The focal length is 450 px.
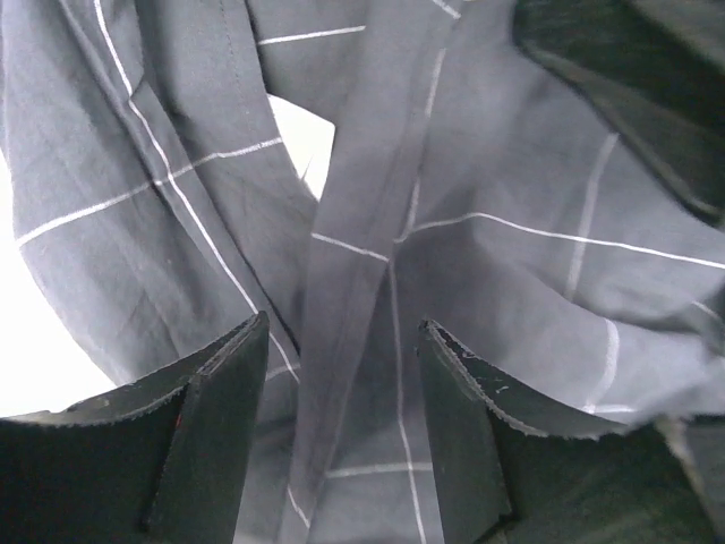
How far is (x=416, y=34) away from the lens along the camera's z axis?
6.42 inches

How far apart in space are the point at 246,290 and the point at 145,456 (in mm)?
104

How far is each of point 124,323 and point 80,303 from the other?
0.013m

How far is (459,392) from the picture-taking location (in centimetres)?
8.9

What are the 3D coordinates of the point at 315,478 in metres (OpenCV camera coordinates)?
(-0.018, 0.081, 0.175)

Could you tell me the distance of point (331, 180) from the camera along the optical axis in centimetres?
16.3

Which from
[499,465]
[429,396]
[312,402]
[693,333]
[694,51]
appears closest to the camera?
[499,465]

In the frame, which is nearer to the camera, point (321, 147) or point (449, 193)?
point (321, 147)

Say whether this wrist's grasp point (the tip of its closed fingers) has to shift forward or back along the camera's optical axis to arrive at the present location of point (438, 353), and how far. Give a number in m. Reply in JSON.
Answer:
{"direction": "back", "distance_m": 0.036}

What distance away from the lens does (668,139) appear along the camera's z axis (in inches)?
3.60

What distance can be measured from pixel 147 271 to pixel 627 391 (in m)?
0.196

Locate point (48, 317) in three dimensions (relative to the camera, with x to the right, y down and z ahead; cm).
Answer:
(-11.5, 1.6, 16.1)

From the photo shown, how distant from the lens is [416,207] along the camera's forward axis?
0.578ft

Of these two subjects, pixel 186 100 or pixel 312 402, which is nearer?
pixel 186 100

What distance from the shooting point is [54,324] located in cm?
16.2

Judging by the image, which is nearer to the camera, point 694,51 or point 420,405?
point 694,51

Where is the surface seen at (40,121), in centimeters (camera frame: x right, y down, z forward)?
(-8.6, -4.1, 11.7)

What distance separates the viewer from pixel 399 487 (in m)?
0.177

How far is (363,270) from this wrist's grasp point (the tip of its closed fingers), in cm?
2.5

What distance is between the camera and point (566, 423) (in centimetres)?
6.6

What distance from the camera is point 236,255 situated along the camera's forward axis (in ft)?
0.540

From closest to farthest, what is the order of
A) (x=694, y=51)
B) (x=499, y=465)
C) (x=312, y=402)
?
1. (x=499, y=465)
2. (x=694, y=51)
3. (x=312, y=402)

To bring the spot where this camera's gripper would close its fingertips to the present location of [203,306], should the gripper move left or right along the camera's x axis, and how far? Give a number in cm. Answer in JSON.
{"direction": "left", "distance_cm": 5.0}

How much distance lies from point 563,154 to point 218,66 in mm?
139

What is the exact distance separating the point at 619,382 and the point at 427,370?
10.8 cm

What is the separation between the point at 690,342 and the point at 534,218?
93 millimetres

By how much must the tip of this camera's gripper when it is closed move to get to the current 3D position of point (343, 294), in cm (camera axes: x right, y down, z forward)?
(0.0, -1.1, 1.6)
